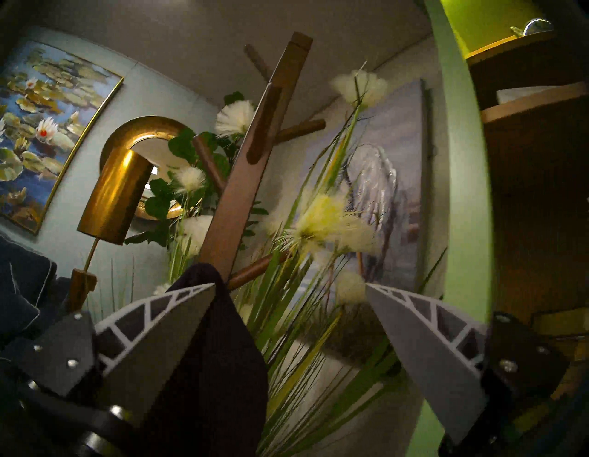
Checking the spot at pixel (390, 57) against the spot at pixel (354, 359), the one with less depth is the spot at pixel (354, 359).
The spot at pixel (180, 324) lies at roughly 0.083 m from the camera.
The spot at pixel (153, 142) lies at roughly 1.482 m from the camera.
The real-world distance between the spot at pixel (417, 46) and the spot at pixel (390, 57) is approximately 0.174 m.
